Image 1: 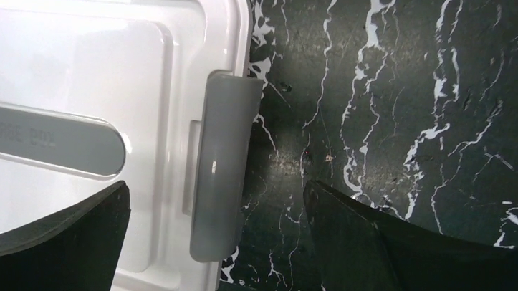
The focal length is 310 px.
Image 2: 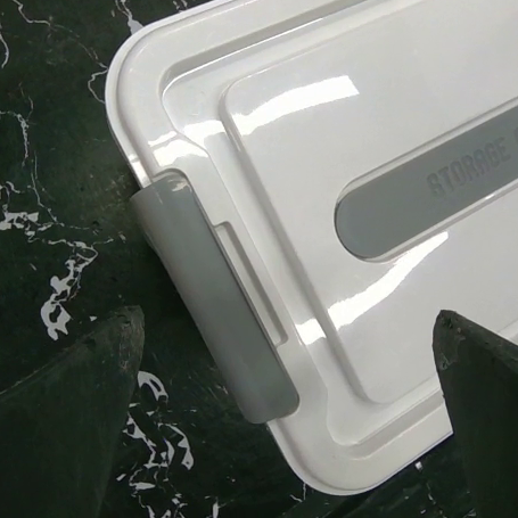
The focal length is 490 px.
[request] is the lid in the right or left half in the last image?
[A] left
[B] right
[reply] [B] right
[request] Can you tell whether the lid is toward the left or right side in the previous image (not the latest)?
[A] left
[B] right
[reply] [A] left
